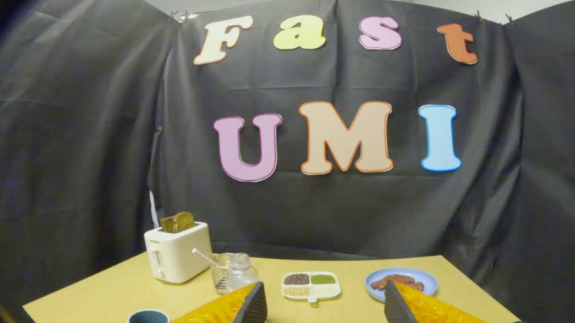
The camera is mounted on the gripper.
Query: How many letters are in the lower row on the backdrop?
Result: Three letters.
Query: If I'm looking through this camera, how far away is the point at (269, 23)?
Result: 1107 mm.
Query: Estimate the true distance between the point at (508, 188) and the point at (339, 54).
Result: 966 mm.
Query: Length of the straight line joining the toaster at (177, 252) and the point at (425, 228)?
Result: 855 mm.
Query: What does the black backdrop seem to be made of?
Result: It seems to be made of fabric.
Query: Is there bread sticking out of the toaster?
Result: Yes, browned bread is sticking out of the top.
